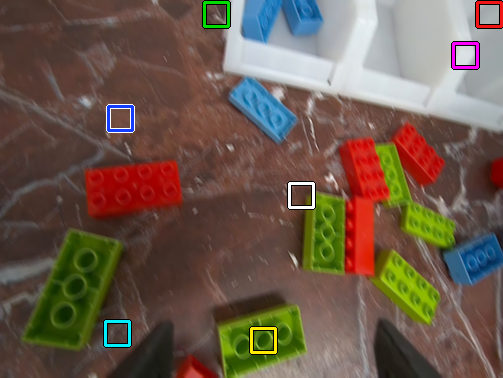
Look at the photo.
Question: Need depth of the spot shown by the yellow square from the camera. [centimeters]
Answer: around 21.0 cm

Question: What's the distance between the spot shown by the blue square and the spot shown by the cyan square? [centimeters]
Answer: around 15.7 cm

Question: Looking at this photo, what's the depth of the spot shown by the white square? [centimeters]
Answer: around 26.6 cm

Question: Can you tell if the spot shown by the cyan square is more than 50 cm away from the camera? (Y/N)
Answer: N

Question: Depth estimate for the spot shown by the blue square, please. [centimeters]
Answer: around 24.2 cm

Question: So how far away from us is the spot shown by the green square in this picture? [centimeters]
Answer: around 29.1 cm

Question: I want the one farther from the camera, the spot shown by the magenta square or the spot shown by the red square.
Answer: the spot shown by the red square

